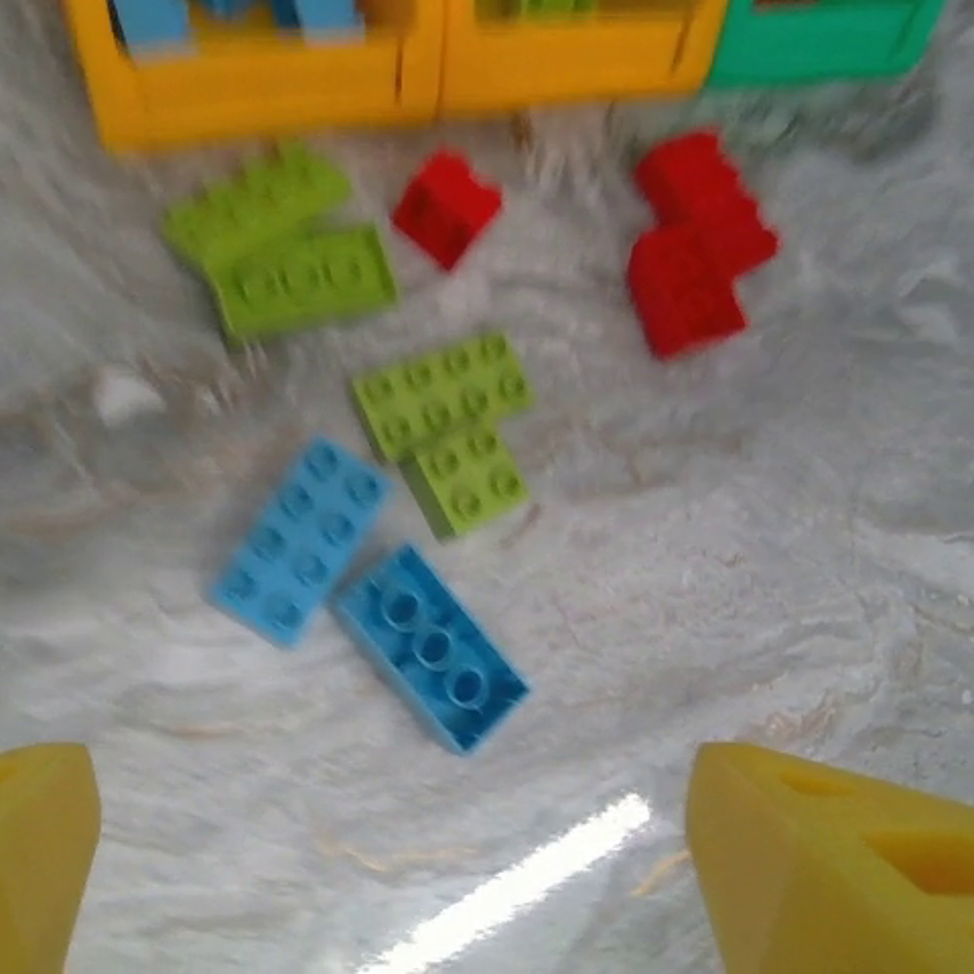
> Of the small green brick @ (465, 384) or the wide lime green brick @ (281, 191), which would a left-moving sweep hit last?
The wide lime green brick.
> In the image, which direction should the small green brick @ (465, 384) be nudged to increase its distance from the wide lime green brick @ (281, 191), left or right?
Right.
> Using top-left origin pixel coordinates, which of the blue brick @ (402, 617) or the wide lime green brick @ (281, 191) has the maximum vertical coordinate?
The blue brick.
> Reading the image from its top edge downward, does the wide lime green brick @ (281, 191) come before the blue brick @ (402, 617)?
Yes.
